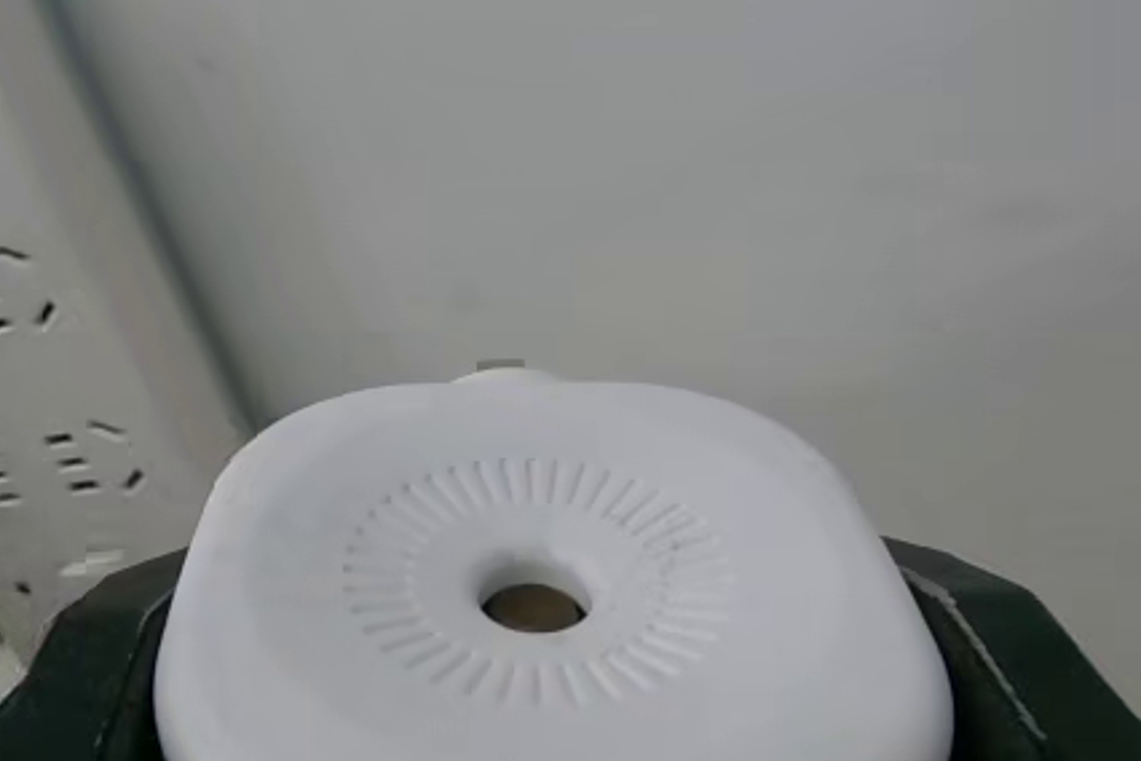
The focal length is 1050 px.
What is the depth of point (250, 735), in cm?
6.4
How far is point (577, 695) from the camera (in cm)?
6.8
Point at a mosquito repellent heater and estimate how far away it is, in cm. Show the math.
Location: (537, 676)
Opposite edges: (159, 736), (952, 736)
Span in the image = 952 − 159 = 793 px
Actual span ≈ 5.1 cm
Depth = focal length × actual span ÷ span in the image = 1050 × 5.1 ÷ 793 = 6.8 cm
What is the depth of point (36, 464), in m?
0.29
